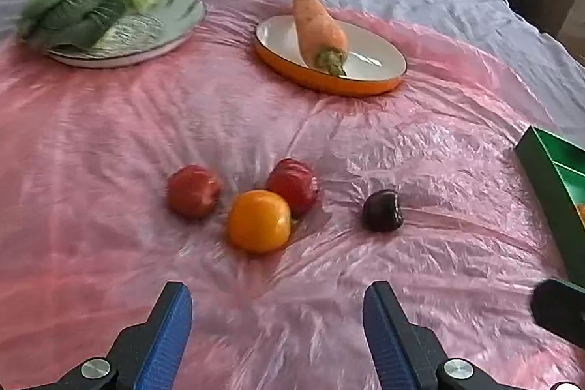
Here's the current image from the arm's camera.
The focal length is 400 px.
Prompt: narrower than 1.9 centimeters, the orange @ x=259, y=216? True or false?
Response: false

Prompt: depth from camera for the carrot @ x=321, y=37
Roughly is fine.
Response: 37 centimeters

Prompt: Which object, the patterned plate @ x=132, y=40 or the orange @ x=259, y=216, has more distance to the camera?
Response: the patterned plate

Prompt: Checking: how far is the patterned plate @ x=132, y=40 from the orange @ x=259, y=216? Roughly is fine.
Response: 28 centimeters

